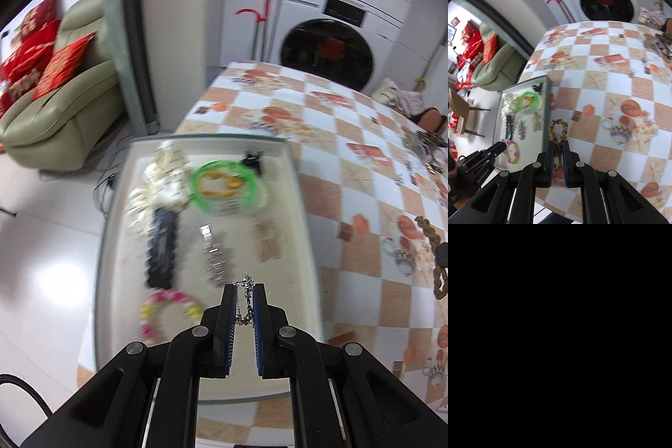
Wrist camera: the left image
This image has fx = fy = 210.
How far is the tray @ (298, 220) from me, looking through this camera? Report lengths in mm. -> About 223mm from the camera.
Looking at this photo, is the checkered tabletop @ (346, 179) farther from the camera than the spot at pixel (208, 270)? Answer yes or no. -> yes
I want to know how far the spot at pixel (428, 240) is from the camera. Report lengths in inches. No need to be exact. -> Estimated at 9in.
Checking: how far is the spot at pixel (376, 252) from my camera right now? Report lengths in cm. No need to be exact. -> Roughly 23cm.
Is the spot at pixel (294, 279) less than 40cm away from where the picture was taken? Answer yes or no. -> yes
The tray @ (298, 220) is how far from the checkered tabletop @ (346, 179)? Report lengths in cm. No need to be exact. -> approx 13cm
